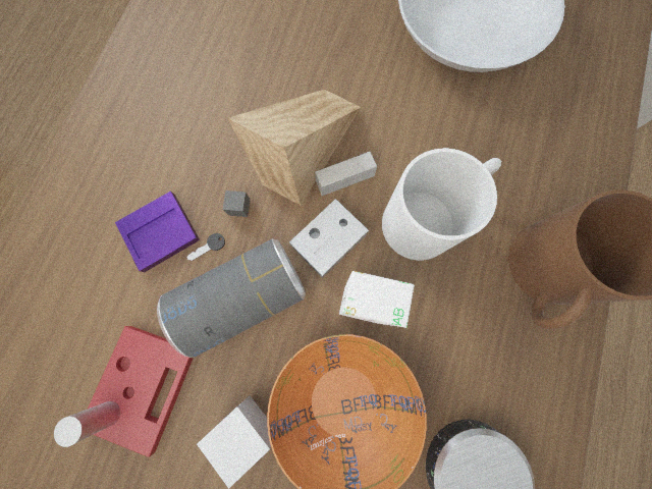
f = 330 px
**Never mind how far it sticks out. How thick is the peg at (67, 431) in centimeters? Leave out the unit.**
2

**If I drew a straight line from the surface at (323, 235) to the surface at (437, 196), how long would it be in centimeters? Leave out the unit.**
13

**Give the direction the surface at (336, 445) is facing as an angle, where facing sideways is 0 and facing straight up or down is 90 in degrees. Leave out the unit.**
41

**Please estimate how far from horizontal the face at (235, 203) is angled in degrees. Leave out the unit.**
0

